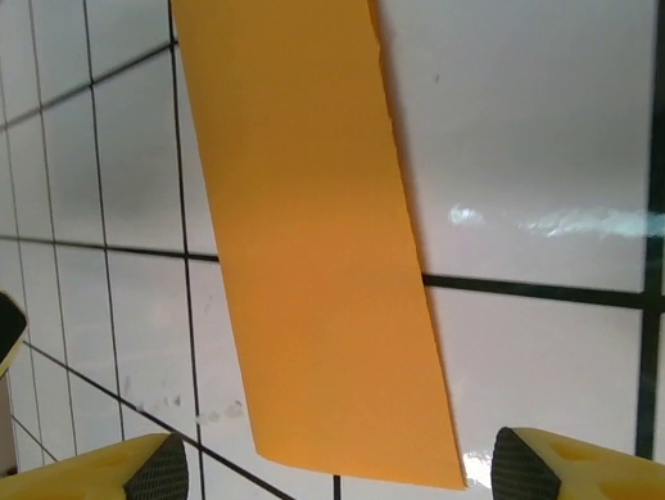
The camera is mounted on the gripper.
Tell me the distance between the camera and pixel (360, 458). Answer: Pixel (360, 458) sits 7 inches from the camera.
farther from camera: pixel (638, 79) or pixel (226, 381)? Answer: Ranking pixel (638, 79) and pixel (226, 381) by depth, the farther comes out as pixel (226, 381).
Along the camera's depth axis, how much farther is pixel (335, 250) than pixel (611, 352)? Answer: The extra depth of pixel (335, 250) over pixel (611, 352) is 2 inches.
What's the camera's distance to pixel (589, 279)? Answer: The distance from the camera to pixel (589, 279) is 5 inches.
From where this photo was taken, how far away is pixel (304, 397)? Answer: Pixel (304, 397) lies at roughly 8 inches from the camera.
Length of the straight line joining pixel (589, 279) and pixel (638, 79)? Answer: Pixel (638, 79) lies at a distance from pixel (589, 279) of about 2 inches.
